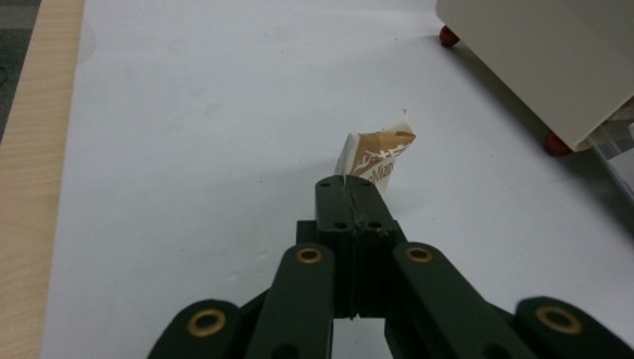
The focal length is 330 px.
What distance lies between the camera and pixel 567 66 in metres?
0.17

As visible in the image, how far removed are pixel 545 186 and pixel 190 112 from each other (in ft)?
0.66

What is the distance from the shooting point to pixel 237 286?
122 millimetres

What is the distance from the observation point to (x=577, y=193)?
0.593ft

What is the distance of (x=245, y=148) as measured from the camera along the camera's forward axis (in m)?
0.17

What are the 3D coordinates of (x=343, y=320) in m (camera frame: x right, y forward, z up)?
(0.009, 0.117, -0.051)

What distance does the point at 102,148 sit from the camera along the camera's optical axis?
152mm

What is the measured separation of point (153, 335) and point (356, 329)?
7.0 cm

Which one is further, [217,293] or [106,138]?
[106,138]

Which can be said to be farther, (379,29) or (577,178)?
(379,29)

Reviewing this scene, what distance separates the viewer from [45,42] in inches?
8.87

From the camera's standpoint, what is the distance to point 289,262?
6.9cm

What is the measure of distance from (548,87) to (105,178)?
0.767 feet

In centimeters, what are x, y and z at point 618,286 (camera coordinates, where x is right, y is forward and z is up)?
(13.7, 14.7, -4.9)

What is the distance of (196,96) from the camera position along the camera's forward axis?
0.604 ft

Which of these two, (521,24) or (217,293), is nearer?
(217,293)

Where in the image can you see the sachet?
(377,156)
